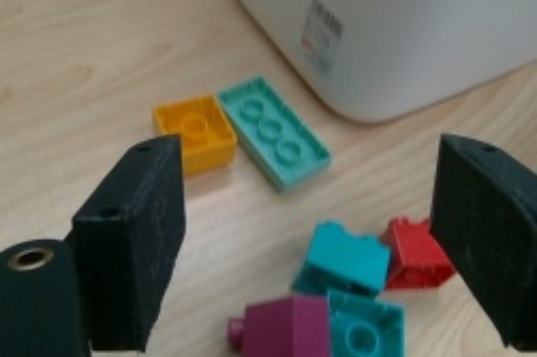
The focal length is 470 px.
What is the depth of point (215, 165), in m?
0.23
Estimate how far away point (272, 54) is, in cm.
29.2
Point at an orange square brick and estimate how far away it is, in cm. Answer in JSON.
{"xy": [195, 133], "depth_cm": 22.7}
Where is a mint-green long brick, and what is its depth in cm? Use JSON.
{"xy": [274, 133], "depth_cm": 24.5}
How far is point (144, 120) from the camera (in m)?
0.24
